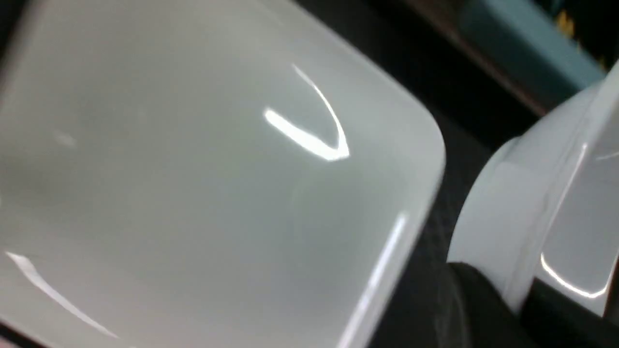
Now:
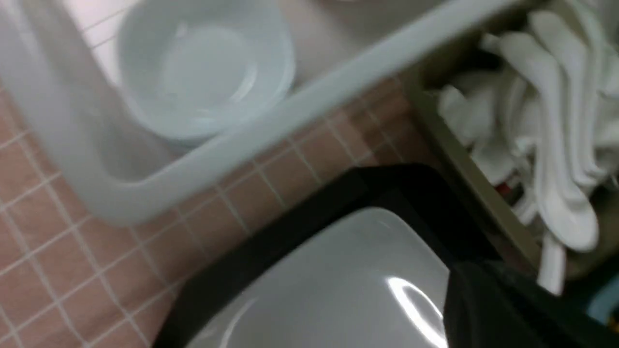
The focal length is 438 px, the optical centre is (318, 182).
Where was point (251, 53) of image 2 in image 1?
out of view
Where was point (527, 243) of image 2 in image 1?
out of view
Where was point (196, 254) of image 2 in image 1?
out of view
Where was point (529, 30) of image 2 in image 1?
out of view
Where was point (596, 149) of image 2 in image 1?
out of view
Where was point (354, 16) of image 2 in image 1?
out of view
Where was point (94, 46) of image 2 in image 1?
out of view
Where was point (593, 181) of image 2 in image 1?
out of view
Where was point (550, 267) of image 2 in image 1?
out of view
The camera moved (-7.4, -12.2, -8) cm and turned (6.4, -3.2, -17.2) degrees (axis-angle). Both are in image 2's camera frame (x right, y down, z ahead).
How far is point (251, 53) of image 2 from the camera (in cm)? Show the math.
Same point in image 1: out of view, so can't triangulate
Depth ≈ 33.1 cm
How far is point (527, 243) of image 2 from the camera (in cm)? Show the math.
Same point in image 1: out of view, so can't triangulate
Depth ≈ 31.9 cm
